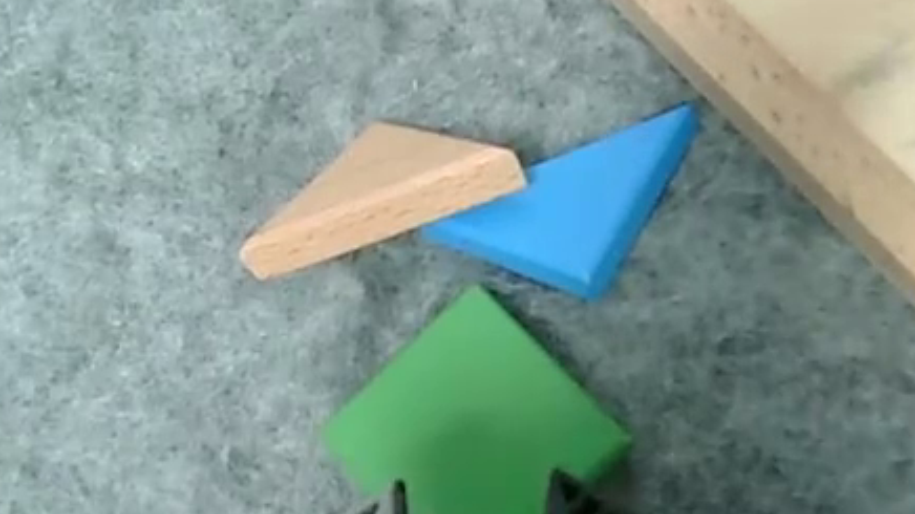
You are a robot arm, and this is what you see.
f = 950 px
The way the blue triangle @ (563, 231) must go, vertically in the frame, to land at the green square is down.
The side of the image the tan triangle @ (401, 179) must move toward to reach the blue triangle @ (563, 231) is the right.
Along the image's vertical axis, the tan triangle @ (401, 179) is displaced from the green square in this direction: up.
